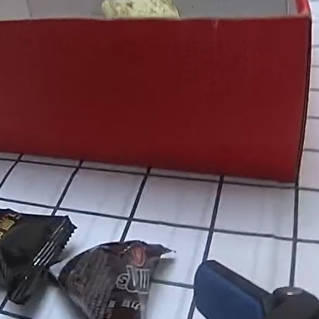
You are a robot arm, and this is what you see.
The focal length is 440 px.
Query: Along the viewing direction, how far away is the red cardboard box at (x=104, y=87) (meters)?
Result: 0.246 meters
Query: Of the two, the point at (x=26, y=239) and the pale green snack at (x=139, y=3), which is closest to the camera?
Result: The point at (x=26, y=239)
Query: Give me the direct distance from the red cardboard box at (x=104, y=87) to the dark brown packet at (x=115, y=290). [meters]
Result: 0.116 meters
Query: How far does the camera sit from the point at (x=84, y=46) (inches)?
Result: 8.9 inches
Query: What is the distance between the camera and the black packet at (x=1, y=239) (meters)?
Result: 0.208 meters
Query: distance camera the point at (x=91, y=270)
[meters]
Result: 0.184 meters
